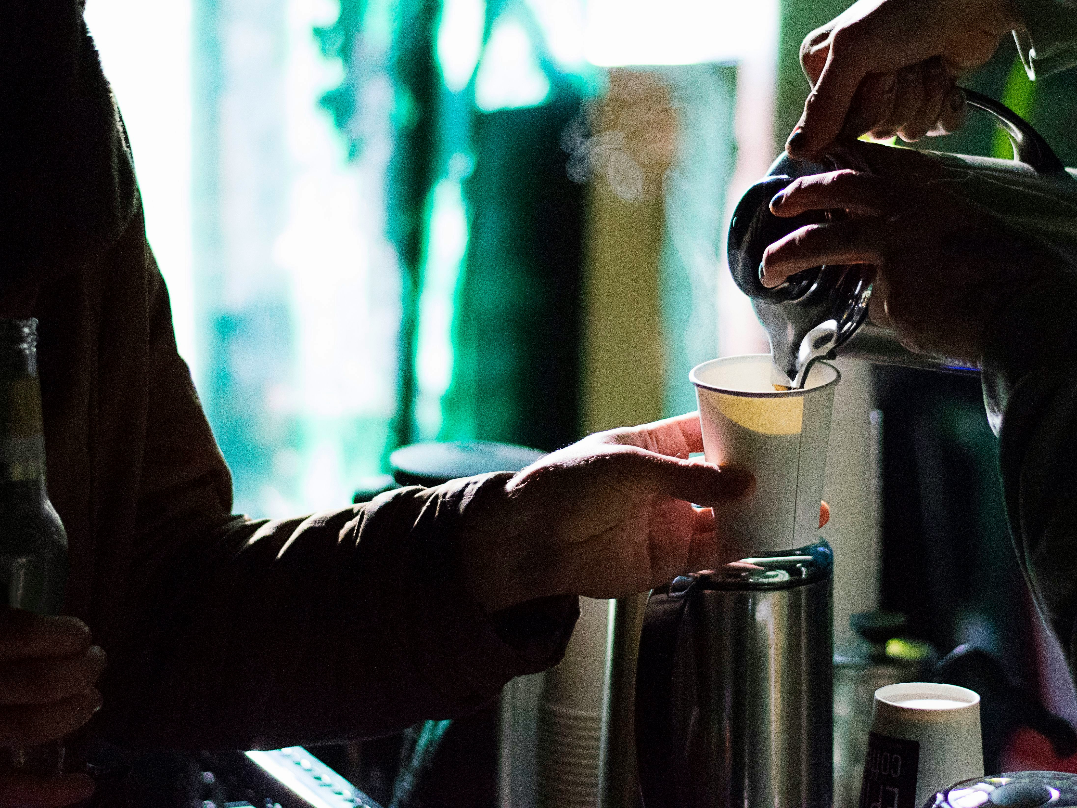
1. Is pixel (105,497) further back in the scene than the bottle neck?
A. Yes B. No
A
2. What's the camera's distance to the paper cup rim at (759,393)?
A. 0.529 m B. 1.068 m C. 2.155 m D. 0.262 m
B
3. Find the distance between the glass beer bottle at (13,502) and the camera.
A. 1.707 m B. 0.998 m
B
